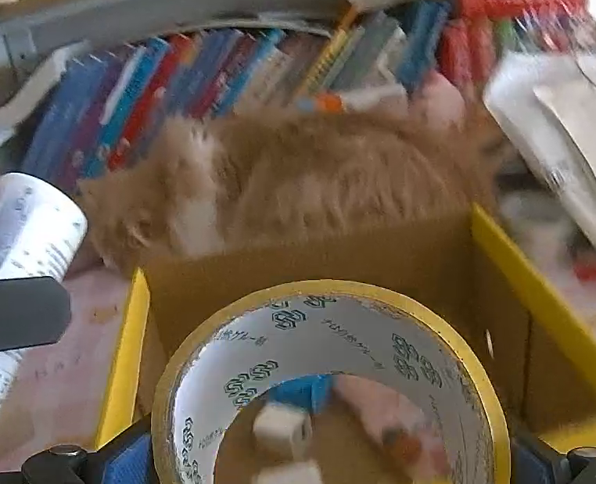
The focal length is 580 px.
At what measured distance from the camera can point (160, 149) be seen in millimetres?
620

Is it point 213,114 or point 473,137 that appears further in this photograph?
point 213,114

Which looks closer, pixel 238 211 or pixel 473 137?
pixel 238 211

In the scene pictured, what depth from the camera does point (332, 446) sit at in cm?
36.2

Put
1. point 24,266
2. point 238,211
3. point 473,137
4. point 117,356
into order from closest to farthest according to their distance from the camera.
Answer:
point 24,266, point 117,356, point 238,211, point 473,137

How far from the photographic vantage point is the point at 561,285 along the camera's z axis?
1.587ft

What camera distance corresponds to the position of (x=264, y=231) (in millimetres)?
510

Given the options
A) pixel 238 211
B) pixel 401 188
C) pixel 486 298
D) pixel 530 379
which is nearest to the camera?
pixel 530 379

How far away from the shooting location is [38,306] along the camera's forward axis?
123 millimetres

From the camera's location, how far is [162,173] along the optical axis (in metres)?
0.610

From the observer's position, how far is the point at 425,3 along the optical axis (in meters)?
0.749

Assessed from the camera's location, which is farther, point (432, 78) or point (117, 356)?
point (432, 78)

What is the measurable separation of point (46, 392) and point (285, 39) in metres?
0.516

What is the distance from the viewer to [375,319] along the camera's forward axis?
0.431ft

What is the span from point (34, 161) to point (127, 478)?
76.3 cm

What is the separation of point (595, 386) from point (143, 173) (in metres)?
0.513

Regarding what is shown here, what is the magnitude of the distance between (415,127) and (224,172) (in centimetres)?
19.7

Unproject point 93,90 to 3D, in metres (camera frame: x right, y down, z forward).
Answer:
(-0.273, -0.205, 0.732)

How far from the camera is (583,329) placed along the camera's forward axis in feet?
0.822

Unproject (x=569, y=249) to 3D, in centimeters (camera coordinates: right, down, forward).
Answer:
(25.5, 0.4, 50.8)

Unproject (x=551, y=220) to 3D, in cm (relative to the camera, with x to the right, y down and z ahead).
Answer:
(24.1, -2.3, 52.1)

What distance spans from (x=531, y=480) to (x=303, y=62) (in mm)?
710

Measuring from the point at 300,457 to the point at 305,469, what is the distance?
41 mm
